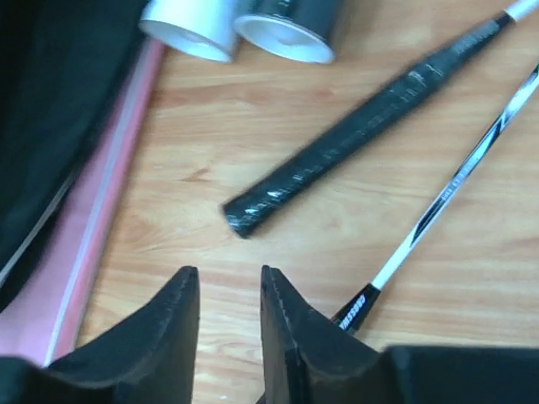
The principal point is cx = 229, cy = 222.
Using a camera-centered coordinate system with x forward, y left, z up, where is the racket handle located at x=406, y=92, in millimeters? (271, -107, 78)
